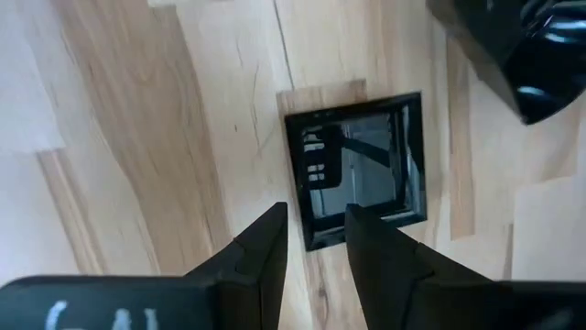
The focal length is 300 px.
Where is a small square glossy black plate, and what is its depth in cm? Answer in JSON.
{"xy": [367, 165], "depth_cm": 15.0}
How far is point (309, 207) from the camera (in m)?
0.148
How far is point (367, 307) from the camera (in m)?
0.084
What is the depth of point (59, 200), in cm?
12.4
